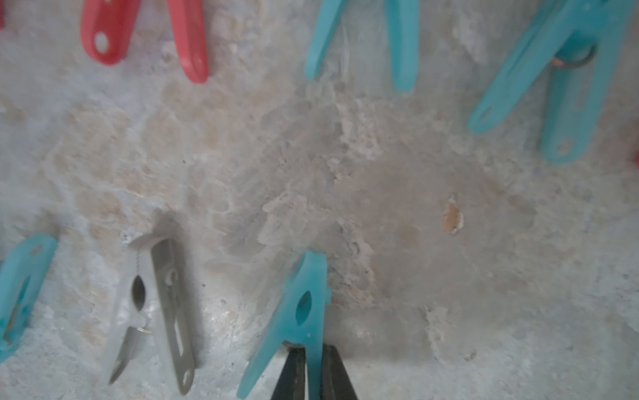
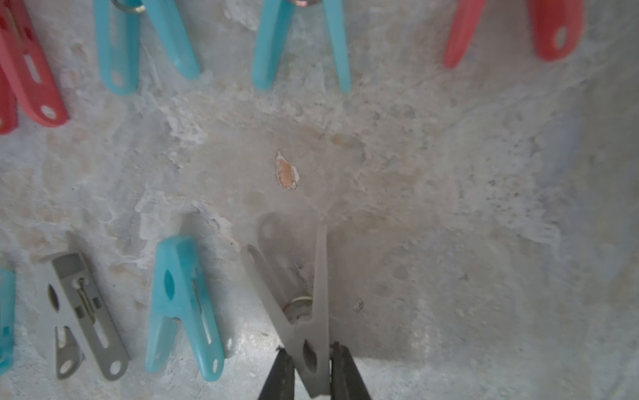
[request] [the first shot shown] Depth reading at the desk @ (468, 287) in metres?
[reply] 0.093
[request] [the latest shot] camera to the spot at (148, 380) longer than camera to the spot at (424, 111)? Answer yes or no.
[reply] yes
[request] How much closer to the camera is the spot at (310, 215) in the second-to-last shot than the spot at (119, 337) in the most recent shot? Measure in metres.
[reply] 0.024
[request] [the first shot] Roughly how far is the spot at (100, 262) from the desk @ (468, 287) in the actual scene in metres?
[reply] 0.137
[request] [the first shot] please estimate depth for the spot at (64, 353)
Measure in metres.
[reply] 0.097
